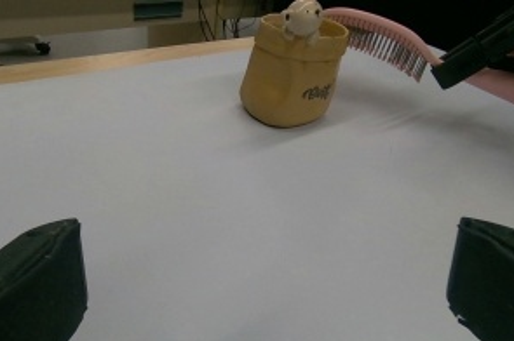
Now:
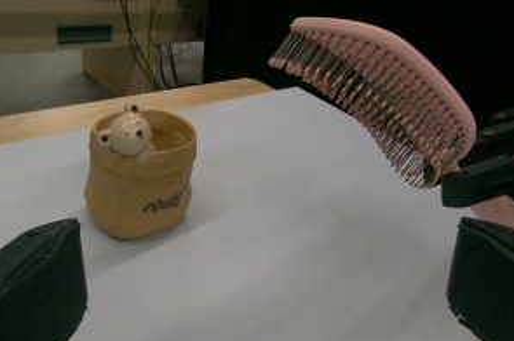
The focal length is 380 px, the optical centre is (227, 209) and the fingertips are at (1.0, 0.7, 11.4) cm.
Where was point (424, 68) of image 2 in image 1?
out of view
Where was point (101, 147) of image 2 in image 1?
[274, 32]
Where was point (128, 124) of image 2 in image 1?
[307, 4]
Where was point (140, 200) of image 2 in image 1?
[301, 85]
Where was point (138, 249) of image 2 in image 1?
[291, 135]
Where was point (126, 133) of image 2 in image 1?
[307, 10]
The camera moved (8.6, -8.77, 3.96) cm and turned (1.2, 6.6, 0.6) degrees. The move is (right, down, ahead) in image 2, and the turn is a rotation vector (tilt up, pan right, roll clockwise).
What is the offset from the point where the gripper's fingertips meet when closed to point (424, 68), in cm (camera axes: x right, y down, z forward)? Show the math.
Match in image 1: out of view, so can't triangulate
Depth ≈ 16.9 cm
Right of the camera = (x - centre x) · depth / focal length = (424 - 227) · 16.9 / 380 = 8.8 cm
Down from the camera = (y - centre y) · depth / focal length = (68 - 209) · 16.9 / 380 = -6.3 cm
Offset = (right, down, depth) - fingertips = (8.8, -6.3, 16.9) - (1.0, 0.7, 11.4) = (7.8, -7.0, 5.5) cm
Between the fingers? no
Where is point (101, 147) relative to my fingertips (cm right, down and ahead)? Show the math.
Match in image 1: (274, 32)
Lens distortion: small
With the camera's turn undone = (274, 32) rotated by (-1.2, -6.6, -0.6) degrees = (228, 43)
Parallax in x = 228 - 101 = 127 px
Pixels from centre = 228 - 227 = 1 px
Depth = (focal length · move right - pixels from centre · move ahead) / parallax = (380 · 8.6 - 1 · 3.96) / 127 = (3268 - 3.96) / 127 = 3264.04 / 127 = 25.7 cm
Right of the camera = (x - centre x) · depth / focal length = (101 - 227) · 25.7 / 380 = -8.5 cm
Down from the camera = (y - centre y) · depth / focal length = (147 - 209) · 25.7 / 380 = -4.2 cm
Offset = (right, down, depth) - fingertips = (-8.5, -4.2, 25.7) - (1.0, 0.7, 11.4) = (-9.5, -4.9, 14.3) cm
Between the fingers? no
